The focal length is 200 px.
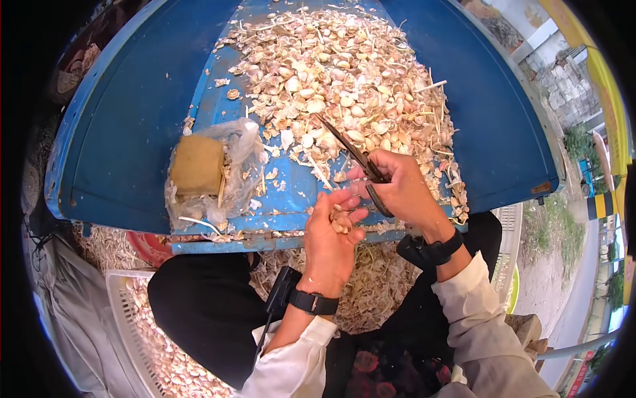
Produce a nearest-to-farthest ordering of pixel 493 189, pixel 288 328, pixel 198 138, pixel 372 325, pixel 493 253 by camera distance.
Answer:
1. pixel 288 328
2. pixel 198 138
3. pixel 493 189
4. pixel 493 253
5. pixel 372 325

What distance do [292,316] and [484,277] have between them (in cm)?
28.3

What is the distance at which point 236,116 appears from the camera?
338mm

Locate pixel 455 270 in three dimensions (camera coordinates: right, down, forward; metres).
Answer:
(0.172, 0.084, 0.237)

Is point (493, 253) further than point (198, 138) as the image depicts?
Yes

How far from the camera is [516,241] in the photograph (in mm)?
575

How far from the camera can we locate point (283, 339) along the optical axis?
0.671ft

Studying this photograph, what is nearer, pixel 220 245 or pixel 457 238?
pixel 457 238

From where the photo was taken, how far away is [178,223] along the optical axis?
26.8 cm

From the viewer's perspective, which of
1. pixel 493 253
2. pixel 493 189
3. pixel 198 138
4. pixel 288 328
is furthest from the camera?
pixel 493 253

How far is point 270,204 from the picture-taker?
1.042ft

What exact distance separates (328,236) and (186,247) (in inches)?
9.85

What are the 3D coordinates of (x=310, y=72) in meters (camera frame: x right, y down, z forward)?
(-0.045, -0.292, 0.360)

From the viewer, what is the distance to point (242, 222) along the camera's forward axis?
0.997ft

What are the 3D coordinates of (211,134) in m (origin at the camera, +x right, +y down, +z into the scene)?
(-0.213, -0.133, 0.299)

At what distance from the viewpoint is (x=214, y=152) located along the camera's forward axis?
270 millimetres

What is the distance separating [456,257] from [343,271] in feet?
0.507

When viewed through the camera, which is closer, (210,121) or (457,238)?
(457,238)

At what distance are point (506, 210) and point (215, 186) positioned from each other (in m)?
1.039

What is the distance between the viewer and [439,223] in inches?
8.94

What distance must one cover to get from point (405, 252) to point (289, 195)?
0.206 metres

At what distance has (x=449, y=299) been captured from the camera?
252 millimetres

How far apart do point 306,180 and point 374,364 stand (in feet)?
1.142
